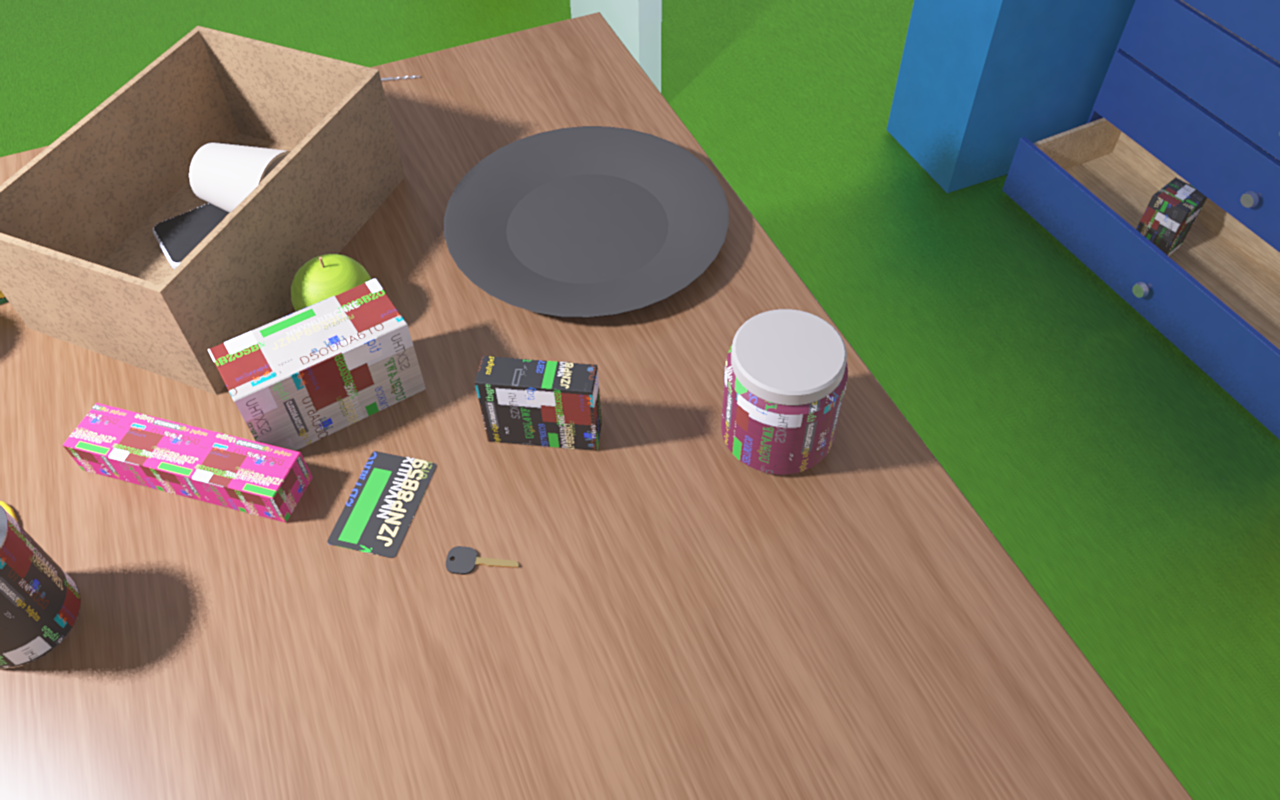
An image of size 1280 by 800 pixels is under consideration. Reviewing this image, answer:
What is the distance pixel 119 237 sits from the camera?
0.930 meters

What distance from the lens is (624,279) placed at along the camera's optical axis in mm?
893

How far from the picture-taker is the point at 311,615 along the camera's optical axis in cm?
69.9

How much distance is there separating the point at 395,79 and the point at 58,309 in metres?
0.442

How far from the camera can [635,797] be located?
61.9 centimetres

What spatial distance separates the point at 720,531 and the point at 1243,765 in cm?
100.1

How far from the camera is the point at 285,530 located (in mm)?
742

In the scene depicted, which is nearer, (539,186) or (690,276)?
(690,276)

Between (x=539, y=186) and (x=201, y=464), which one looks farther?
(x=539, y=186)

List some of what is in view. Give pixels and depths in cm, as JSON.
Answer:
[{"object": "plate", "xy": [586, 221], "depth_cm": 94.4}, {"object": "key", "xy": [470, 560], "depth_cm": 72.1}]

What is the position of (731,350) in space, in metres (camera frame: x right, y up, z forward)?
(0.067, 0.036, 0.738)

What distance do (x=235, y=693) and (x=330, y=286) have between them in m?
0.326

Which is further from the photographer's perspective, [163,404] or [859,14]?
[859,14]

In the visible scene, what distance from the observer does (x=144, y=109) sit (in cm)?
91.4

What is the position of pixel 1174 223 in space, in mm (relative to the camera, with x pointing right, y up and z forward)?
(964, 318, 1808)

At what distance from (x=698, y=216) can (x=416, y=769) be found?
54.0cm

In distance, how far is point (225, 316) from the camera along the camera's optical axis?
2.642 feet

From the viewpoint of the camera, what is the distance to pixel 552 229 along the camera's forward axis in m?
0.937
